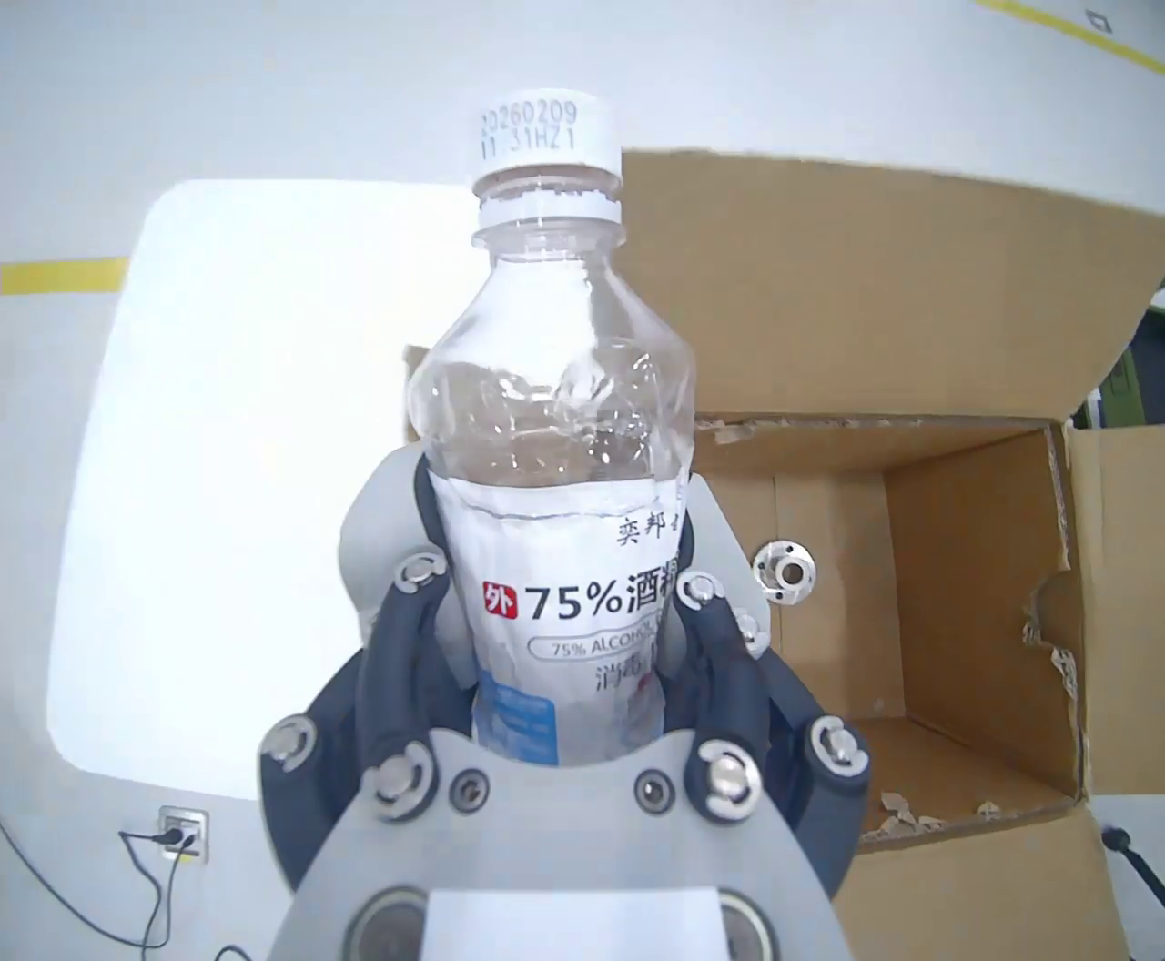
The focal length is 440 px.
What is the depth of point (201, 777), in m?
0.350
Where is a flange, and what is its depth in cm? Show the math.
Position in the image: (786, 573)
Opposite edges: (769, 541), (801, 601)
Size in the image = sqrt((801 - 769)^2 + (601 - 541)^2) = 68 px
Real size: about 5.9 cm
Distance = focal length * real size / size in the image = 440 * 5.9 / 68 = 38.2 cm
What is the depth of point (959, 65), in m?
0.527
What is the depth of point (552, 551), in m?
0.084
